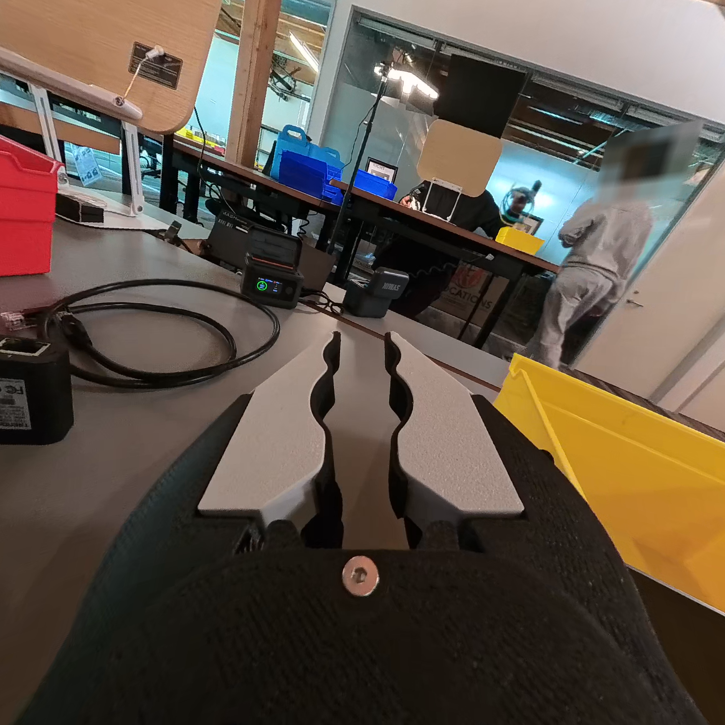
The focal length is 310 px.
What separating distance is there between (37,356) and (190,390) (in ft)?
0.311

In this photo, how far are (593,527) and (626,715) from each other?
0.028 metres

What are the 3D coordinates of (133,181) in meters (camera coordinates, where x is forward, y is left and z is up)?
(0.513, 0.377, 0.299)

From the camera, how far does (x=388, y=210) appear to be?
63.85 inches

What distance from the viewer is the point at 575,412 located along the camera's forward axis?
0.775 feet

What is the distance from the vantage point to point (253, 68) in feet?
7.446

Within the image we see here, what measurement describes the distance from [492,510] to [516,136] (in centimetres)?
415.0

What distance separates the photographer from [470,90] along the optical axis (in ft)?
4.038

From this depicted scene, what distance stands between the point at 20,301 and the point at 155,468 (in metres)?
0.214

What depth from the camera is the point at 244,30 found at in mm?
2214

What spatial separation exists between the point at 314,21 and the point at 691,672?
4.913m

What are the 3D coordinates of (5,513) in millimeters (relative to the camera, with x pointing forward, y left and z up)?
(132, 151, -64)

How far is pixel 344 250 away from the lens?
6.722ft

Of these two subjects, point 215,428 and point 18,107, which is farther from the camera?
point 18,107

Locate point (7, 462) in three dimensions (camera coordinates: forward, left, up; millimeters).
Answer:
(149, 170, -48)

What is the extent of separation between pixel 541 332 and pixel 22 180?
2097 millimetres

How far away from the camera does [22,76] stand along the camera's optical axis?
0.438 meters

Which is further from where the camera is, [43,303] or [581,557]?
[43,303]

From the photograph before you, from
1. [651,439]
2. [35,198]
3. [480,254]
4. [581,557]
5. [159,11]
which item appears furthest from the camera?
[480,254]

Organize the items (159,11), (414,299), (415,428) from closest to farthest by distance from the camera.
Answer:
(415,428) → (159,11) → (414,299)

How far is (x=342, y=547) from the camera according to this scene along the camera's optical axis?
0.169 m

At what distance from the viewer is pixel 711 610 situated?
0.111 metres

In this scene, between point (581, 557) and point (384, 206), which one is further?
point (384, 206)
